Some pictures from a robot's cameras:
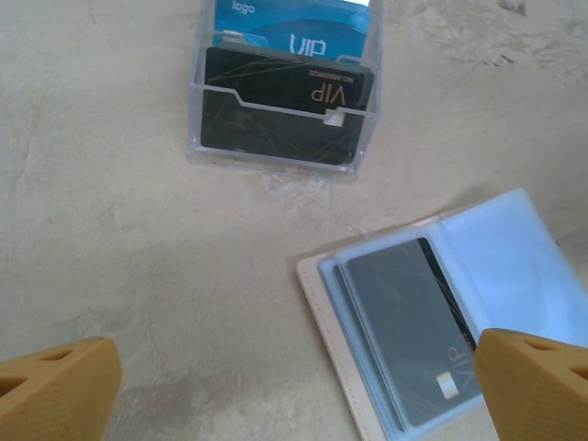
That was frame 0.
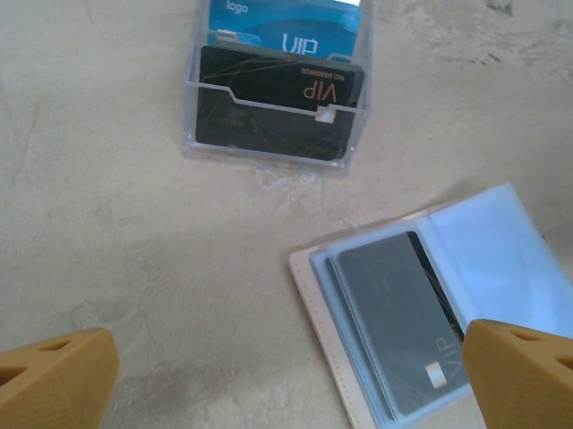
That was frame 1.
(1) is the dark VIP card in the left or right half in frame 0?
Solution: Right.
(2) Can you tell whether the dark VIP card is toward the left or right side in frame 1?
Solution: Right.
